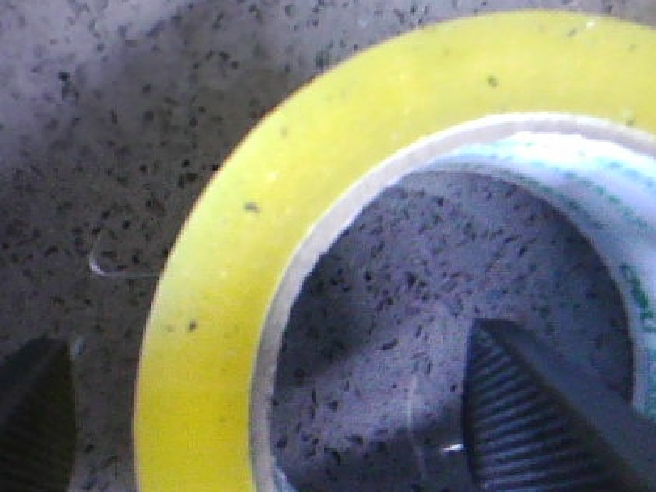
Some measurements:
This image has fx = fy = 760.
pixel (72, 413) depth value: 111 mm
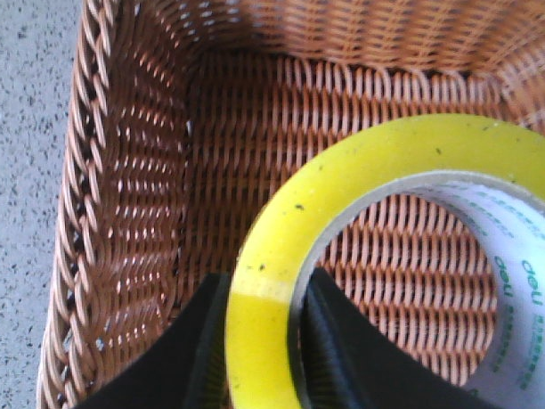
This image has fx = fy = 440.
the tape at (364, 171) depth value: 97 mm
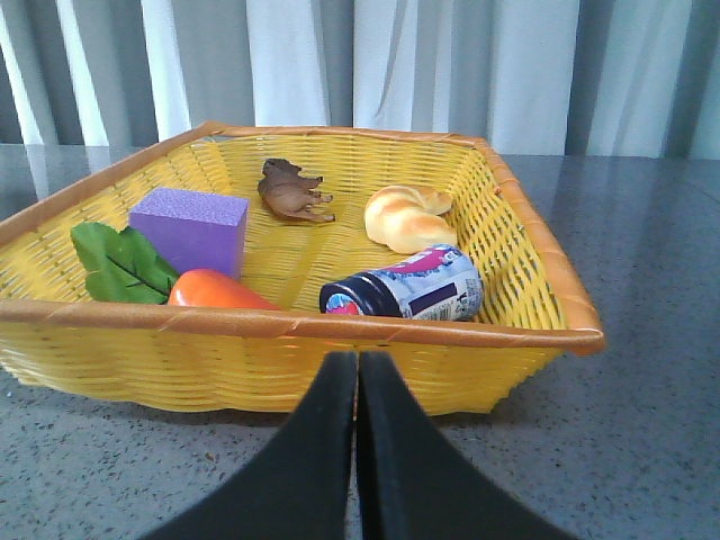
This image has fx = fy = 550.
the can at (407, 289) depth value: 290 mm
